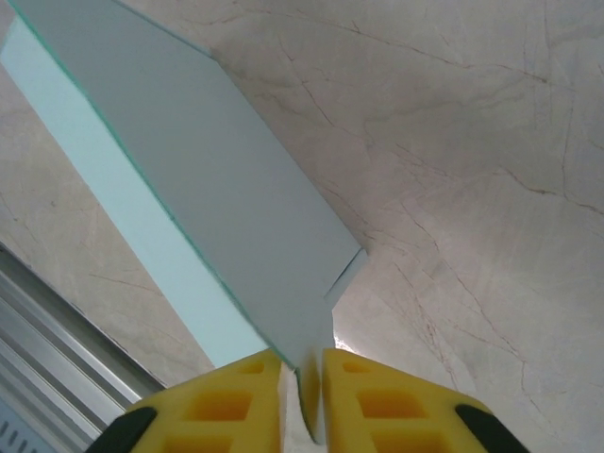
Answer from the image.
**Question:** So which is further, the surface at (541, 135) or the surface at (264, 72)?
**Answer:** The surface at (264, 72)

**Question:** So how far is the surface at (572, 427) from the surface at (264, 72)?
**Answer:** Around 10.0 in

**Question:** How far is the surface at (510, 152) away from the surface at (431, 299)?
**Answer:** Around 3.4 in

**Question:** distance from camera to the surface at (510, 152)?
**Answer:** Around 7.4 in

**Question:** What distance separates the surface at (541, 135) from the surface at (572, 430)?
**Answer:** Around 6.0 in

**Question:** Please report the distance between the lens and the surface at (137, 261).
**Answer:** Around 9.8 in

